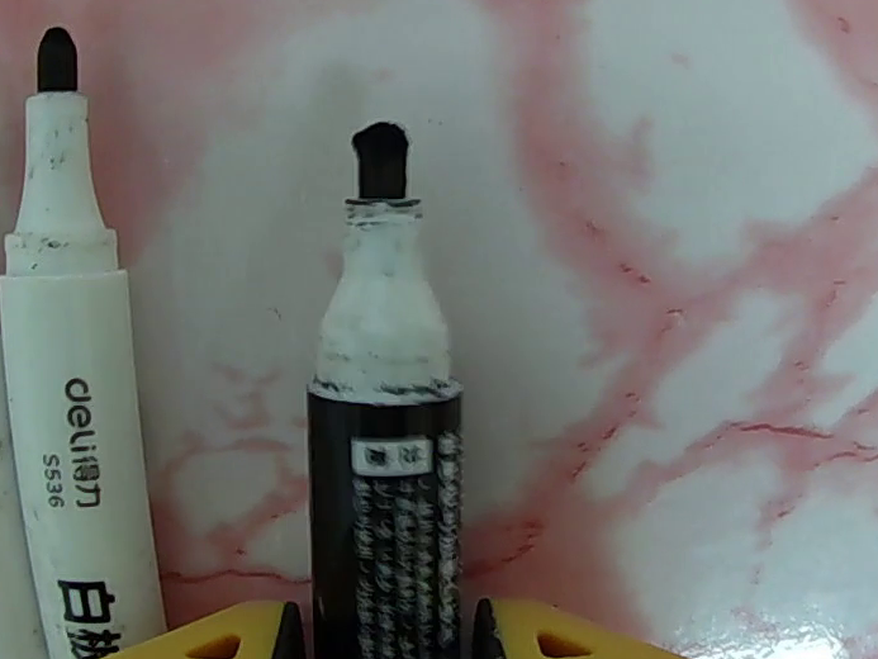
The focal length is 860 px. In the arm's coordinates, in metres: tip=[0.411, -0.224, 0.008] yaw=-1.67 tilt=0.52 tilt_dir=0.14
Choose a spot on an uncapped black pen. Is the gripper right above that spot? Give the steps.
Uncapped black pen: at (384, 497)
Spot straight below the gripper: (339, 605)
Gap right in the picture ≈ 0.006 m
Gap up in the picture ≈ 0.019 m
Picture right, in the arm's axes = (cos(yaw), sin(yaw)) = (cos(-1.67), sin(-1.67)) = (-0.099, -0.995)
Picture up, in the arm's axes = (-sin(yaw), cos(yaw)) = (0.995, -0.099)
Move = gap right * picture right + gap up * picture up = 0.006 * (-0.099, -0.995) + 0.019 * (0.995, -0.099) = (0.018, -0.008) m
New position = tip + move = (0.411, -0.224) + (0.018, -0.008) = (0.429, -0.232) m
Distance to move = sqrt(0.018^2 + (-0.008)^2) = 0.01970 m
Lined up (within 0.02 m)? 0.01970 < 0.02, so yes
